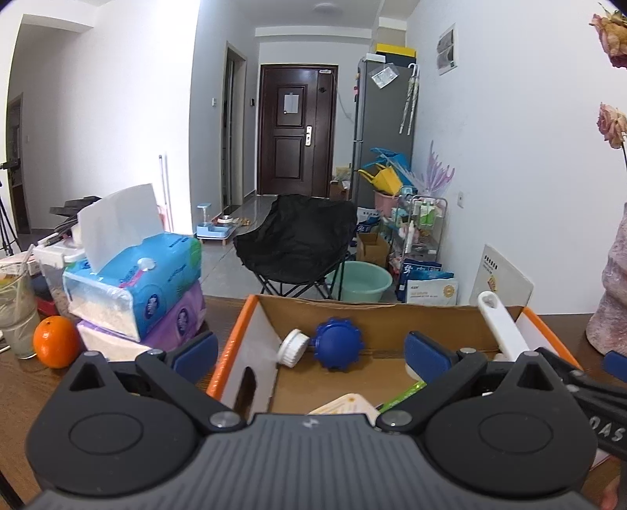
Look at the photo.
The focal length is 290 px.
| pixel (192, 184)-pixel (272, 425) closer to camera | Pixel (272, 425) |
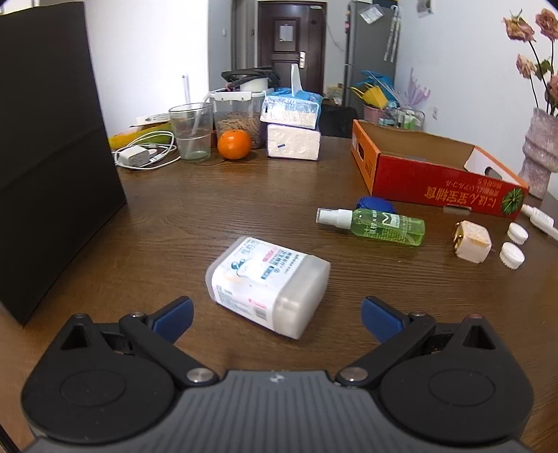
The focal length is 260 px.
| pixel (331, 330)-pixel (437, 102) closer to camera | Pixel (331, 330) |
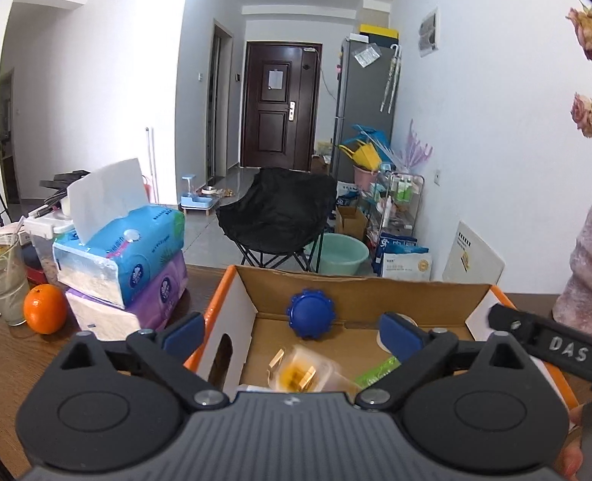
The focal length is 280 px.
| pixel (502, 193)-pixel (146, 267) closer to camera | Pixel (146, 267) |
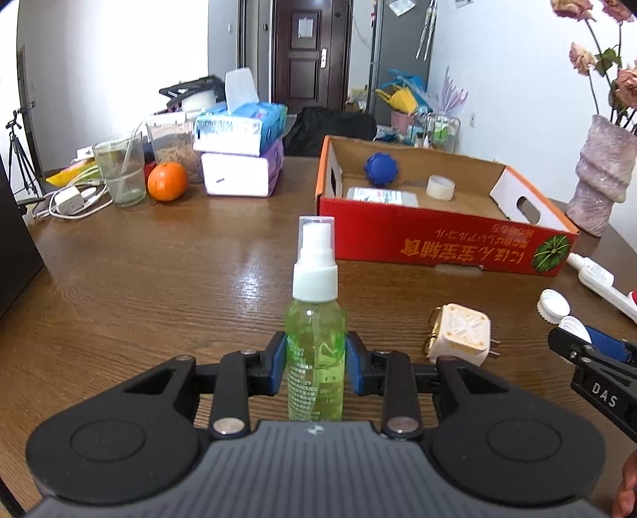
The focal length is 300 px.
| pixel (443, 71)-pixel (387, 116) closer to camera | Pixel (443, 71) |
